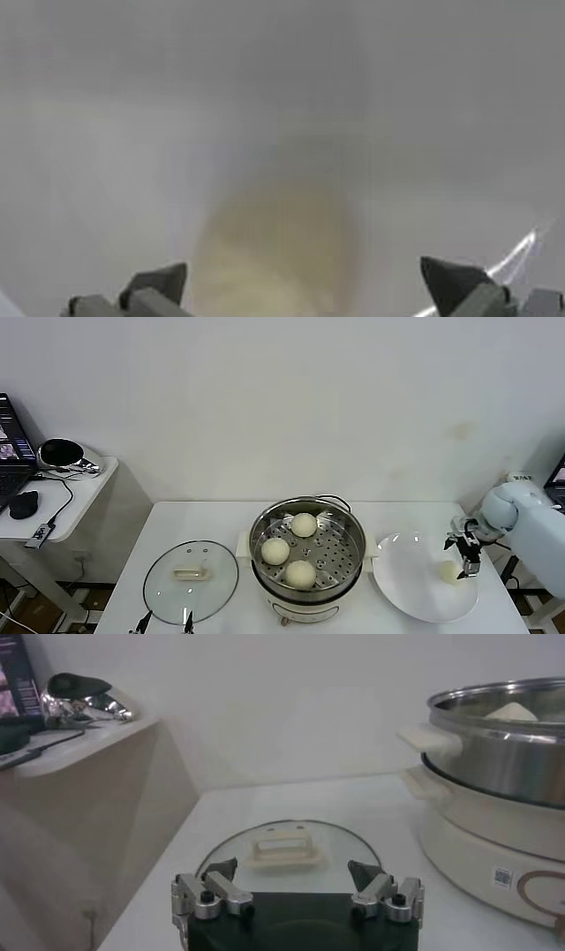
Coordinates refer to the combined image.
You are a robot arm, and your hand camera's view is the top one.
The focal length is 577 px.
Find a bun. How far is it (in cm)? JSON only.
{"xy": [278, 244], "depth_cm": 28.9}
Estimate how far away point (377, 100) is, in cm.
29.0
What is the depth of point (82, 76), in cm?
26.8
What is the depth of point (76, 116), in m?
0.27
